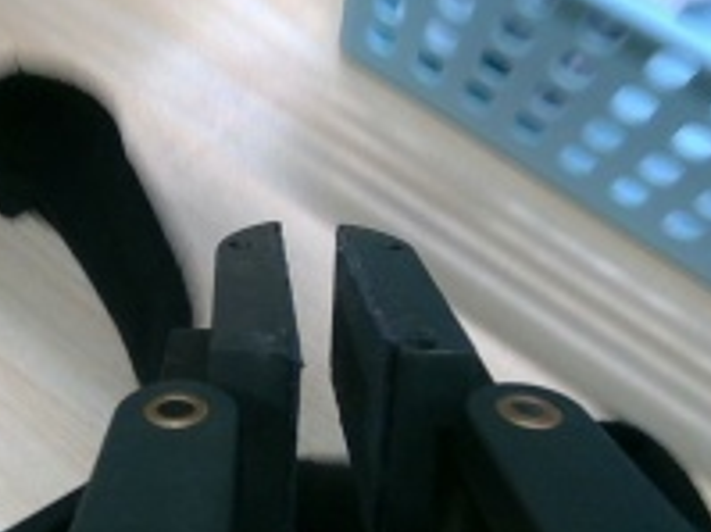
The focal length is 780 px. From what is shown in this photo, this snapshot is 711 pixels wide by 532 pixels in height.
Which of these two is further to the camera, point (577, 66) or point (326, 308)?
point (326, 308)

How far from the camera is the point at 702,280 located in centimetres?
22.4

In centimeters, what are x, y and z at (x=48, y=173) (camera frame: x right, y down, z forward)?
(-8.4, -2.5, 20.1)

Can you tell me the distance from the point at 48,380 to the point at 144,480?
14.7cm

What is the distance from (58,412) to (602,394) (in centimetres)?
14.1

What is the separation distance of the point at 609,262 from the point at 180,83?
5.16 inches

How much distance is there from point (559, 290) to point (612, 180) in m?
0.033

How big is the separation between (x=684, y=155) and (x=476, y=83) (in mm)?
51

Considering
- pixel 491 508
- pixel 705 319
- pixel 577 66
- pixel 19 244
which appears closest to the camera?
pixel 491 508

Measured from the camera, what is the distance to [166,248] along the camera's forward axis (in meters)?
0.205

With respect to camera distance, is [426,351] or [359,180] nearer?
[426,351]

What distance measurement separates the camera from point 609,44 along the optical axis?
16.5 cm

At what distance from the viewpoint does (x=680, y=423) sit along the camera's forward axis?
0.706 ft

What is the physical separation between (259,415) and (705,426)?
0.559 ft

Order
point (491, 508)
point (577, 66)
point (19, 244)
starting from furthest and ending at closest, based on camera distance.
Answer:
point (19, 244) > point (577, 66) > point (491, 508)

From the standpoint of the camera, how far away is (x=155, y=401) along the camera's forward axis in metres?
0.074

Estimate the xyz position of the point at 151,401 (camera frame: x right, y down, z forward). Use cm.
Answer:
(-2.0, 1.3, 7.4)

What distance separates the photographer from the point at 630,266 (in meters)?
0.226

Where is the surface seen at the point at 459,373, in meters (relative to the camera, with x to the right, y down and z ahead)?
(0.010, 0.011, 0.081)

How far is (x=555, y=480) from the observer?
0.218ft

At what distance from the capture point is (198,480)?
63mm

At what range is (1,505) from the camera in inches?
7.25

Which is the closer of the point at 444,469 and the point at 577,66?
the point at 444,469
